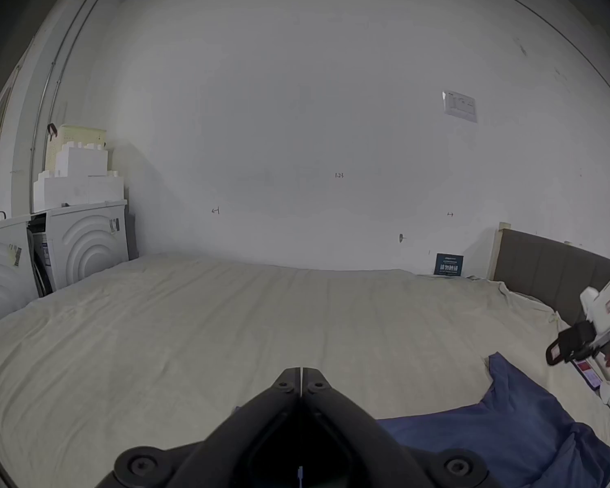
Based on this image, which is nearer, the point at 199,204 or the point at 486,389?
the point at 486,389

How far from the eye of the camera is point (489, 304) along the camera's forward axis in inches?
26.96

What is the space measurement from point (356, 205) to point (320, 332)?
29.36 inches

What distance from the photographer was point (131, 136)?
1.153m

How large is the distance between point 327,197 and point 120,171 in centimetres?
138.6

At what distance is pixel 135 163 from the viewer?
1.182m

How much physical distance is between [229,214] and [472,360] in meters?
1.196

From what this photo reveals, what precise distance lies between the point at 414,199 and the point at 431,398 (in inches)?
38.72

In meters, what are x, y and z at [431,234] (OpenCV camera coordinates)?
(0.666, -0.065, 1.107)

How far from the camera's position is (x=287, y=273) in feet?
3.282

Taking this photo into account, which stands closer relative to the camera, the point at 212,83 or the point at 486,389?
the point at 486,389

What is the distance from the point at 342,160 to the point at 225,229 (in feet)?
2.311

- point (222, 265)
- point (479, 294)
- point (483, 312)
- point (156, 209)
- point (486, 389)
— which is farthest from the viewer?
point (156, 209)

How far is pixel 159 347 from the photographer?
15.94 inches

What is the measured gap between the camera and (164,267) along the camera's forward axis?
951 mm

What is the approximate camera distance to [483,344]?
454 millimetres

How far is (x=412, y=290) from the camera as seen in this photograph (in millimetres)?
844

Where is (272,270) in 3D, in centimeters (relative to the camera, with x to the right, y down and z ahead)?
(-14.4, 11.9, 101.7)

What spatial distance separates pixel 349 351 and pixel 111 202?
1.397 m

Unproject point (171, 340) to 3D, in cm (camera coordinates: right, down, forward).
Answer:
(-30.5, 21.2, 43.4)

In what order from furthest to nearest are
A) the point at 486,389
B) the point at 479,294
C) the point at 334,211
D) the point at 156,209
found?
the point at 156,209, the point at 334,211, the point at 479,294, the point at 486,389

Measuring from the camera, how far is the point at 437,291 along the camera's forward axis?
2.749 feet
